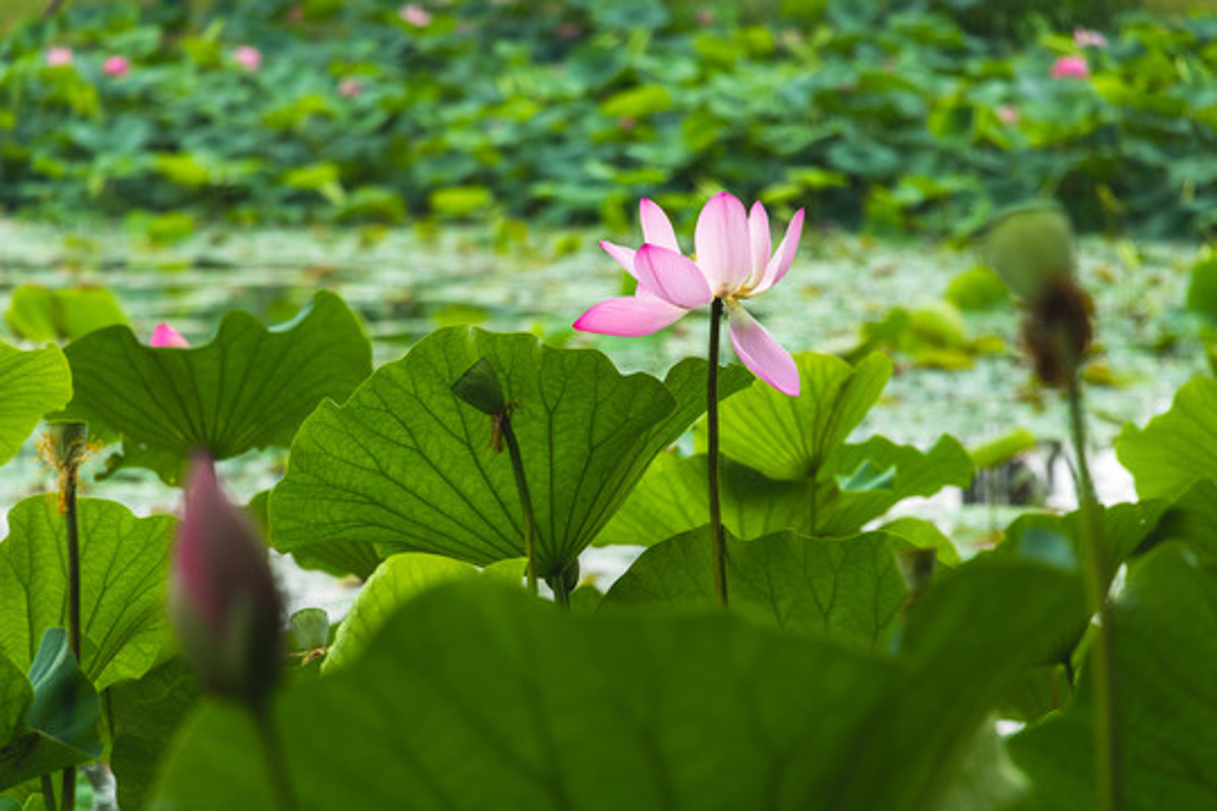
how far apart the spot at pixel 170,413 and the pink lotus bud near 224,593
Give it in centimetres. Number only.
129

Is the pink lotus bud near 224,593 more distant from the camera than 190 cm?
no

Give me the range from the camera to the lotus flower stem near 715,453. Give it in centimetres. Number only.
169

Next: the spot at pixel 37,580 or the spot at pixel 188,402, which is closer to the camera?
spot at pixel 37,580

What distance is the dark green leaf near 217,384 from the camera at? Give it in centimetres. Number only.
236

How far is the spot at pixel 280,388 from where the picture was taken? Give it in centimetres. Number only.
239

